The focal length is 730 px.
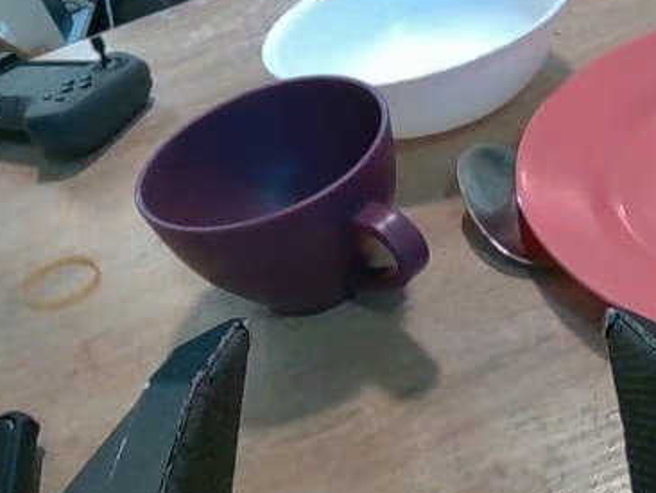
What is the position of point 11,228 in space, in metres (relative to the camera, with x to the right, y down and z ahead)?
(-0.184, -0.011, 0.435)

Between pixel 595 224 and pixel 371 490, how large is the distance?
12.1 centimetres

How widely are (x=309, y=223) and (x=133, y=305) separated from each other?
0.439ft

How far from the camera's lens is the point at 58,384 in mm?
307

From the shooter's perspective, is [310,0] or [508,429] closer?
[508,429]

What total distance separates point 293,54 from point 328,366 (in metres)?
0.214

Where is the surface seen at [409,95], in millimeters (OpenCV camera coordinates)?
(35, -65, 314)

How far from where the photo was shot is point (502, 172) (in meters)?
0.293

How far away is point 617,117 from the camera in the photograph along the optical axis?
0.299m

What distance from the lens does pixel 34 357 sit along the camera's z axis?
0.328 m

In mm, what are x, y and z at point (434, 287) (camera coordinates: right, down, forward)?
(40, 16, 274)

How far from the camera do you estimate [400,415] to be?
0.771 ft

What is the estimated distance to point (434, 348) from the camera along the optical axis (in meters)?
0.252

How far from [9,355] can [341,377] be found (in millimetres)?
168

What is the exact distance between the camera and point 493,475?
20.7 centimetres

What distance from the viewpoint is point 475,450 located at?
0.215 meters

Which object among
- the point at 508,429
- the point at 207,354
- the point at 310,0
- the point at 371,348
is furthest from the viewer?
the point at 310,0

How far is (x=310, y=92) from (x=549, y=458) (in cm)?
16.9

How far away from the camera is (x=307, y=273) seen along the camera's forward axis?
0.814ft

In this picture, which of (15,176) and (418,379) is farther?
(15,176)

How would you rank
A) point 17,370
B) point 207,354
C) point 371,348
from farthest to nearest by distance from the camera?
1. point 17,370
2. point 371,348
3. point 207,354

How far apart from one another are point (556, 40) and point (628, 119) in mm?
112
